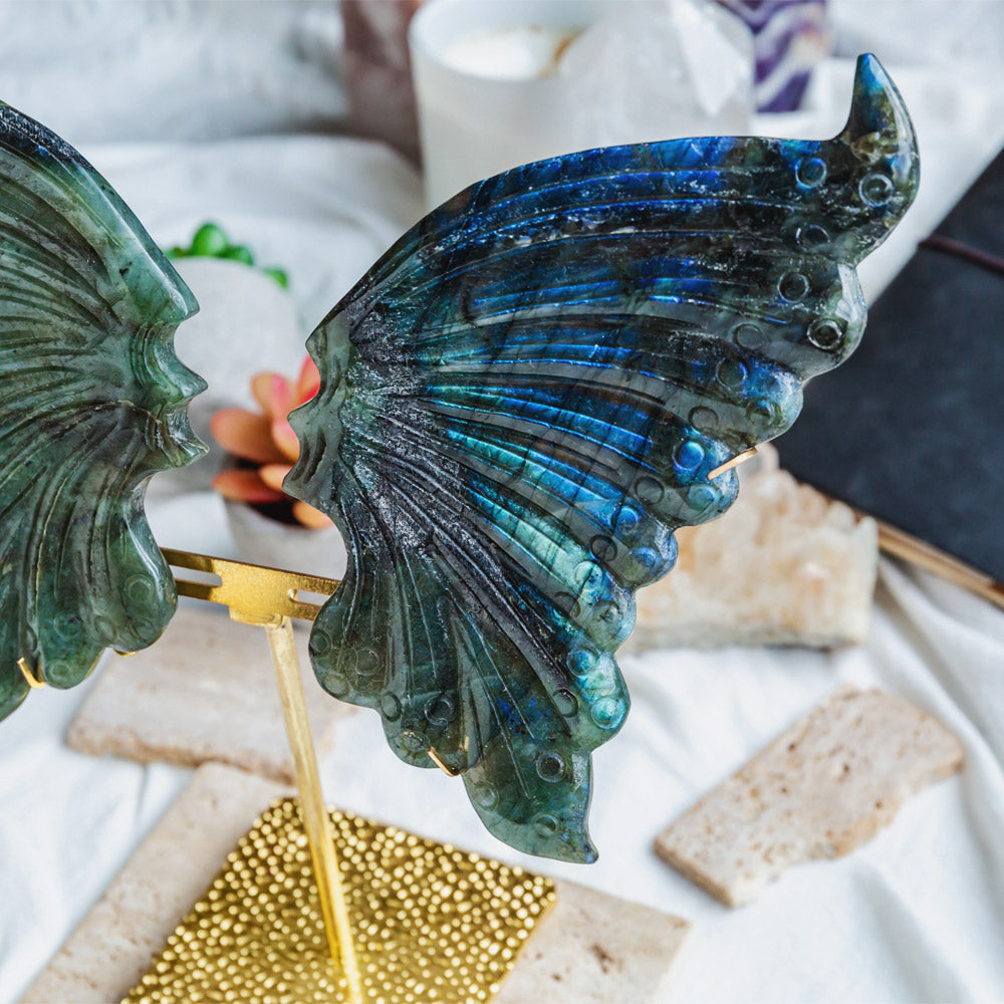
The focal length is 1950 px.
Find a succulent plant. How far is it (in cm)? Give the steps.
Pixel: (266, 445)
Endpoints: (262, 507), (272, 372)
Apparent size = sqrt((272 - 262)**2 + (507 - 372)**2) = 135 px
True size ~ 4.2 cm
Distance = focal length * true size / apparent size = 1950 * 4.2 / 135 = 60.7 cm
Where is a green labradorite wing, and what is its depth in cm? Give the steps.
Pixel: (569, 430)
Endpoints: (383, 719), (864, 56)
Apparent size = sqrt((864 - 383)**2 + (719 - 56)**2) = 819 px
True size ~ 17.7 cm
Distance = focal length * true size / apparent size = 1950 * 17.7 / 819 = 42.1 cm
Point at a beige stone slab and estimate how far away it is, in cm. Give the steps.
Pixel: (809, 792)
Endpoints: (680, 870), (933, 720)
Apparent size = sqrt((933 - 680)**2 + (870 - 720)**2) = 294 px
True size ~ 8.7 cm
Distance = focal length * true size / apparent size = 1950 * 8.7 / 294 = 57.7 cm
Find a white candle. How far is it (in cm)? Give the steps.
Pixel: (509, 51)
Endpoints: (442, 58), (574, 36)
Apparent size = sqrt((574 - 442)**2 + (58 - 36)**2) = 134 px
True size ~ 5.2 cm
Distance = focal length * true size / apparent size = 1950 * 5.2 / 134 = 75.7 cm
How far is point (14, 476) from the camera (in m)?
0.447
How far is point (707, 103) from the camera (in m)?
0.704
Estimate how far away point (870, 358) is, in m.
0.680
